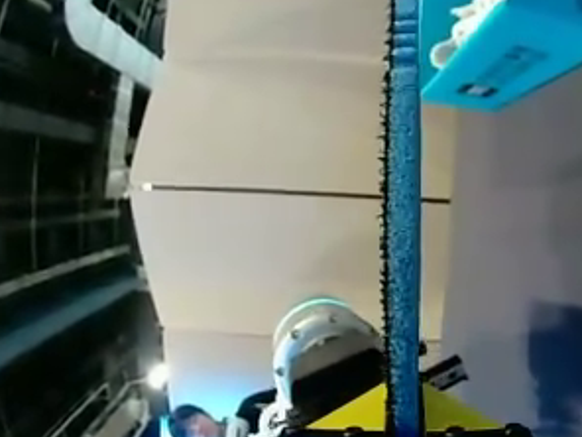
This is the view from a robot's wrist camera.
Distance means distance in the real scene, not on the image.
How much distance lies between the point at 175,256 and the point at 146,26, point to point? ~5.51 m
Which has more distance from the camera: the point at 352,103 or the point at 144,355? the point at 144,355
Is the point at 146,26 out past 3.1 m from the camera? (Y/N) Y
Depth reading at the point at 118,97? ~5.90 m
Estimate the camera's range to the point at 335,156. ~1.69 m
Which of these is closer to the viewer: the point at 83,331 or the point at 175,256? the point at 175,256
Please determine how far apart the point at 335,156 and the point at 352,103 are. ~0.25 m
